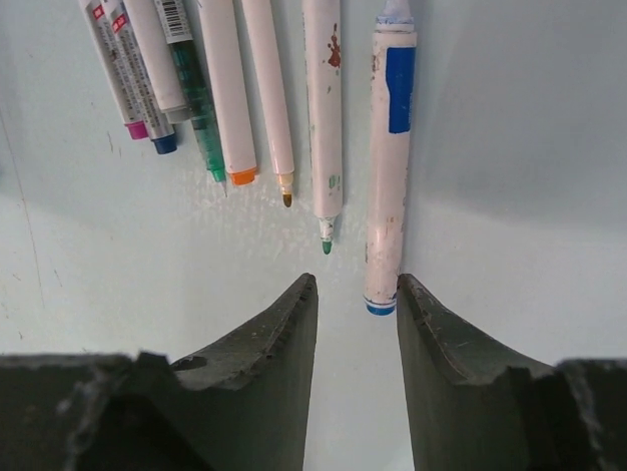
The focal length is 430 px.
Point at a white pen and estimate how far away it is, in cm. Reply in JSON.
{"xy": [393, 59], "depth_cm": 14.0}
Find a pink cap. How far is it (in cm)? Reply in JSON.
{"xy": [136, 127], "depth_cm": 18.7}
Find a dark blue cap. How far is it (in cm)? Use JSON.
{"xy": [166, 144], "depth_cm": 18.9}
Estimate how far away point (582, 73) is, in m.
0.14
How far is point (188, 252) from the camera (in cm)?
22.3
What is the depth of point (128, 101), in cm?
18.2
